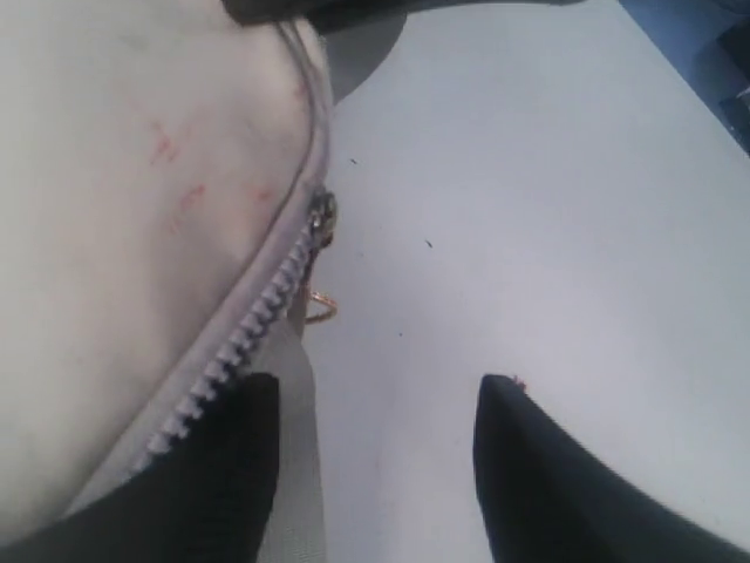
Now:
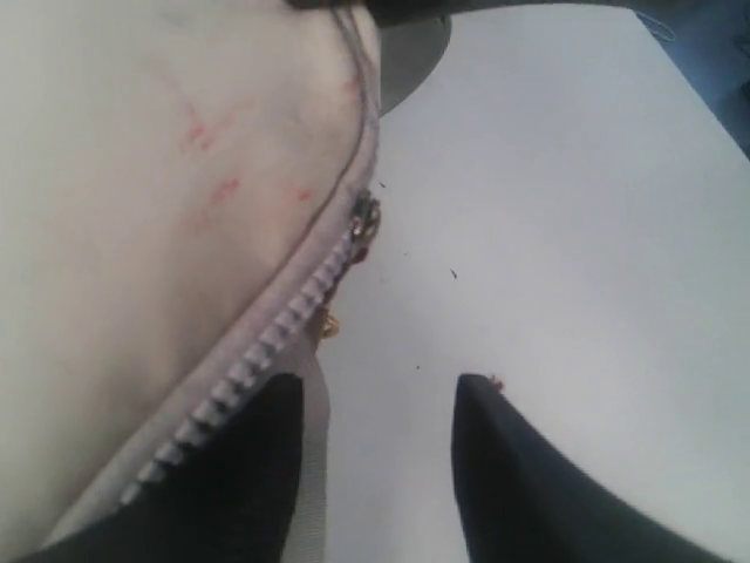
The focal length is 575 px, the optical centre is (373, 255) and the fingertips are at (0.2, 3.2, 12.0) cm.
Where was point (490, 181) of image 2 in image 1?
[459, 152]
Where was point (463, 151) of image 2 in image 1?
[430, 125]
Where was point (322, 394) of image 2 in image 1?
[307, 379]
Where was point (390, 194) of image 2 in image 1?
[360, 170]
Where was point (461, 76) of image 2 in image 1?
[423, 52]
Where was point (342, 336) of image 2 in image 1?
[337, 317]
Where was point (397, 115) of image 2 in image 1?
[361, 94]
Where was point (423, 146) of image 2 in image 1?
[389, 121]
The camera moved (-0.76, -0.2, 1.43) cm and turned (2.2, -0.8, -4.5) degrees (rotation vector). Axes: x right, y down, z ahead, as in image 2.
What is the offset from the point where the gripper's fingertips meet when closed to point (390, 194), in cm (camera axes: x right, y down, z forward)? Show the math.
Match in image 1: (360, 170)
Lens distortion: small
Corrected for the turn = (360, 170) rotated by (-2.2, 0.8, 4.5) degrees = (374, 192)
Parallax in x = 374 - 390 = -16 px
Pixels from centre = 374 - 373 = 1 px
Depth = (focal length · move right - pixels from centre · move ahead) / parallax = (575 · (-0.76) - 1 · 1.43) / (-16) = (-437 - 1.43) / (-16) = -438.43 / (-16) = 27.4 cm
Right of the camera = (x - centre x) · depth / focal length = (390 - 373) · 27.4 / 575 = 0.8 cm
Down from the camera = (y - centre y) · depth / focal length = (194 - 255) · 27.4 / 575 = -2.9 cm
From the fingertips = (right, down, depth) - fingertips = (0.8, -2.9, 27.4) - (0.2, 3.2, 12.0) = (0.6, -6.1, 15.4) cm
Between the fingers? no
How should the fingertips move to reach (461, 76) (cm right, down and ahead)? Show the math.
Match in image 1: (423, 52)
Lens distortion: small
Corrected for the turn = (423, 52) rotated by (-2.2, 0.8, 4.5) degrees = (445, 81)
Parallax in x = 445 - 461 = -16 px
Pixels from centre = 445 - 373 = 72 px
Depth = (focal length · move right - pixels from centre · move ahead) / parallax = (575 · (-0.76) - 72 · 1.43) / (-16) = (-437 - 102.96) / (-16) = -539.96 / (-16) = 33.7 cm
Right of the camera = (x - centre x) · depth / focal length = (461 - 373) · 33.7 / 575 = 5.2 cm
Down from the camera = (y - centre y) · depth / focal length = (76 - 255) · 33.7 / 575 = -10.5 cm
From the fingertips = (right, down, depth) - fingertips = (5.2, -10.5, 33.7) - (0.2, 3.2, 12.0) = (5.0, -13.7, 21.7) cm
Between the fingers? no
